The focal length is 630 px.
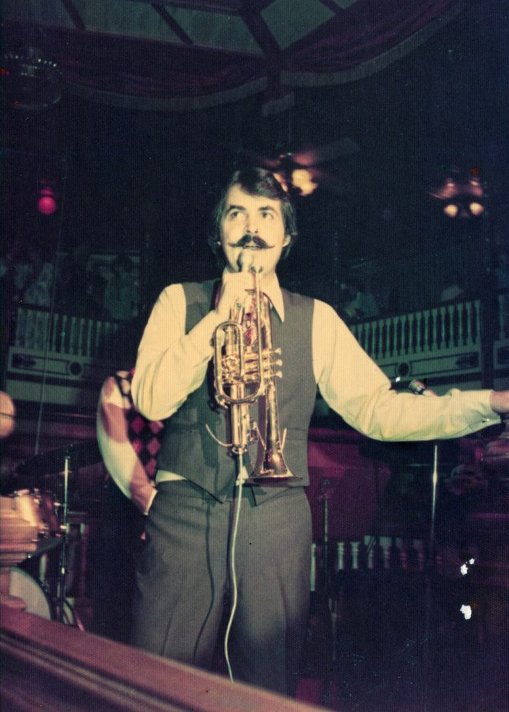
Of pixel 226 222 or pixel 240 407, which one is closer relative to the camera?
pixel 240 407

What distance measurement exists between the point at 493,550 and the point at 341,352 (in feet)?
1.79

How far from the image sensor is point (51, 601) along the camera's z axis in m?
2.47

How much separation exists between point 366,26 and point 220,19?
0.79m

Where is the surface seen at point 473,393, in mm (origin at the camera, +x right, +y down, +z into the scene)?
(448, 76, 1287)

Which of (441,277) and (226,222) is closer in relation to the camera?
(226,222)

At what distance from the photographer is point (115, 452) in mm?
1932

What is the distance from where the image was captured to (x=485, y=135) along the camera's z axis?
2266mm

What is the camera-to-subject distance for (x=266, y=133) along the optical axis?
3.58 metres

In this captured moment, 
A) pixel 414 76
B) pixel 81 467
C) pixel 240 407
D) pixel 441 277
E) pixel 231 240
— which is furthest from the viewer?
pixel 441 277

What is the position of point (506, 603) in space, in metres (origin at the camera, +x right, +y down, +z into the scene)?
(0.55, 0.54, 1.37)

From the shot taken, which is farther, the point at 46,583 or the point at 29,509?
the point at 46,583

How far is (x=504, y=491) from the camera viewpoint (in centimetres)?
135

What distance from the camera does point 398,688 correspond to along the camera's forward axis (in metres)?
2.16

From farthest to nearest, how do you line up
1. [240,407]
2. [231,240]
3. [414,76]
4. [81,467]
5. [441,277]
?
[441,277]
[81,467]
[414,76]
[231,240]
[240,407]

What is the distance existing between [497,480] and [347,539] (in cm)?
249

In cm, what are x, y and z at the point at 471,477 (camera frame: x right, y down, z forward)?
(93, 52, 270)

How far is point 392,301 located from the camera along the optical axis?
695 centimetres

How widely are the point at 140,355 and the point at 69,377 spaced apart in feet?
20.9

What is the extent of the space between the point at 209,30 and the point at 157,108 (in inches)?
16.8

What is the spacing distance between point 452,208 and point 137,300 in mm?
3539

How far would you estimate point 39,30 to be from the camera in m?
2.66

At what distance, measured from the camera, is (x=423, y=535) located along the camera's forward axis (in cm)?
404
